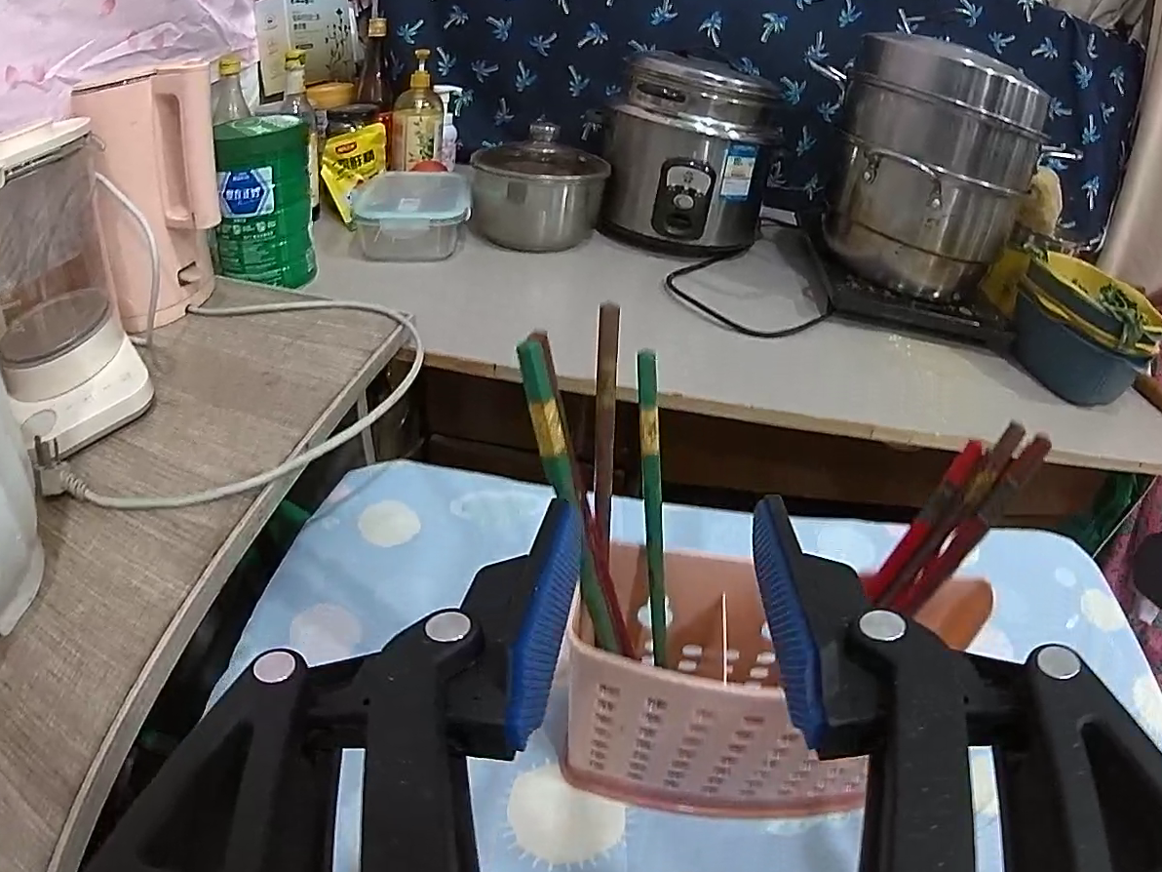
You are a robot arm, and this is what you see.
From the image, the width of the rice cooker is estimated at 0.225 metres.
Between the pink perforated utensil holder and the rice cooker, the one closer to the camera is the pink perforated utensil holder.
